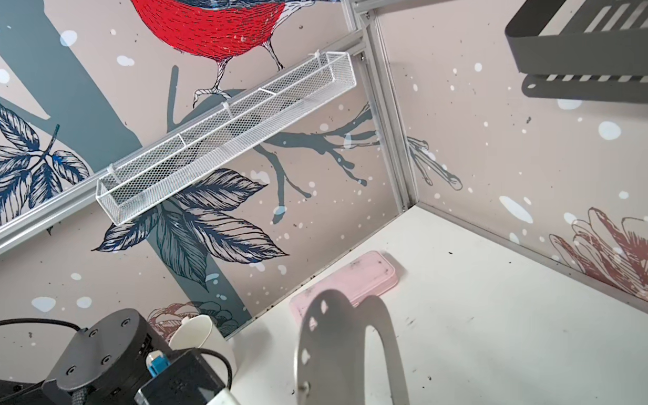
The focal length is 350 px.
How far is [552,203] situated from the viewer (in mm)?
578

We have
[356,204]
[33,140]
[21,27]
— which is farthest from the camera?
[356,204]

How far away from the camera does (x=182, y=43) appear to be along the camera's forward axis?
593mm

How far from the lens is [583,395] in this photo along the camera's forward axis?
41.9 cm

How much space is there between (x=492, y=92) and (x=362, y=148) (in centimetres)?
29.4

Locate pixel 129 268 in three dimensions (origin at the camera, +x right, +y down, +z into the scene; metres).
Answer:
(-0.370, 0.118, 0.639)

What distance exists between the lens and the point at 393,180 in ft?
2.852

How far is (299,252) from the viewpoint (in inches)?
31.81

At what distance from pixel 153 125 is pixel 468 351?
0.601m

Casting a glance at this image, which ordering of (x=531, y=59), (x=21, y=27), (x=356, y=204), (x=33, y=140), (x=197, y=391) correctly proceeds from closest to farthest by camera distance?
1. (x=197, y=391)
2. (x=531, y=59)
3. (x=21, y=27)
4. (x=33, y=140)
5. (x=356, y=204)

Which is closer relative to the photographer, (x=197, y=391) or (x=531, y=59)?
(x=197, y=391)

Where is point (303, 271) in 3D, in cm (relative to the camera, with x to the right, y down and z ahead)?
(-5.1, 15.5, 82.8)

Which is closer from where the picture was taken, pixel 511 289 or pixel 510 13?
pixel 510 13

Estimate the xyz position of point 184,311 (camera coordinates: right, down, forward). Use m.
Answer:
(-0.297, 0.217, 0.712)

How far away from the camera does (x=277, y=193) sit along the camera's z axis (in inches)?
29.32

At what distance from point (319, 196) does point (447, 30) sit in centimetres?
37.0

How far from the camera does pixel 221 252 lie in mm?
719

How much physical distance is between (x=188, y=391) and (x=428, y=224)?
0.683 metres

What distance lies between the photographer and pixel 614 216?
505mm

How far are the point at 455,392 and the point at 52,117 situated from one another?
697 mm

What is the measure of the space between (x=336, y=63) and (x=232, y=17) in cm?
18.8

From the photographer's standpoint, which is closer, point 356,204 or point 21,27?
point 21,27

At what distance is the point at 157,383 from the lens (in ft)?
0.497
